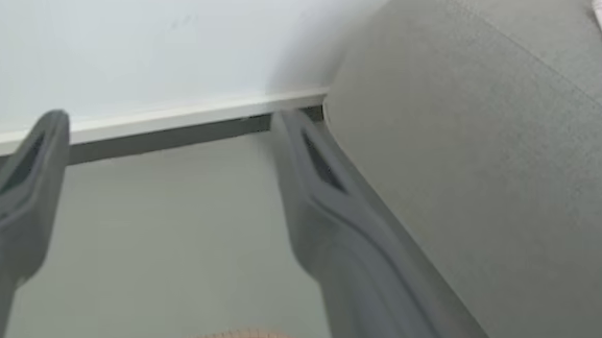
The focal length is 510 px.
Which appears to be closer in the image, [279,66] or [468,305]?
[468,305]

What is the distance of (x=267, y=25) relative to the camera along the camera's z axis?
0.64 meters

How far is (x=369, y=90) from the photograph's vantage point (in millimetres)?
596

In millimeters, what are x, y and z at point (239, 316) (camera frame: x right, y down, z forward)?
(-66, 157, 562)

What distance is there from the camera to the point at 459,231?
536 millimetres

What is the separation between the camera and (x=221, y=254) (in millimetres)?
608

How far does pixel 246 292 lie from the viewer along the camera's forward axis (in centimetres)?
58.6

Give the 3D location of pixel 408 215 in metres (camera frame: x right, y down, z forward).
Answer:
(0.106, 0.046, 0.577)

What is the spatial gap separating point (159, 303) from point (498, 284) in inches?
12.53

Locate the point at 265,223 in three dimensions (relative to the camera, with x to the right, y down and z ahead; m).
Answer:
(-0.046, 0.070, 0.666)

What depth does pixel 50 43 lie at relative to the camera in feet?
1.55

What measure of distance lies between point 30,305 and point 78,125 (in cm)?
21.1

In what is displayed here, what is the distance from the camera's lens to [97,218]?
0.57m

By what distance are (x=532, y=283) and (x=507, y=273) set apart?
20 millimetres

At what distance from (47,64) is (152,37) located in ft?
0.40

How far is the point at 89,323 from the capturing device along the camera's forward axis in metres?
0.49

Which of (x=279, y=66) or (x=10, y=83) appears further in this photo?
(x=279, y=66)

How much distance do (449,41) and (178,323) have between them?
1.276ft

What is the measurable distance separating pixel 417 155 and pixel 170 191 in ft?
0.96

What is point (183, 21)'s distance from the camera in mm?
556
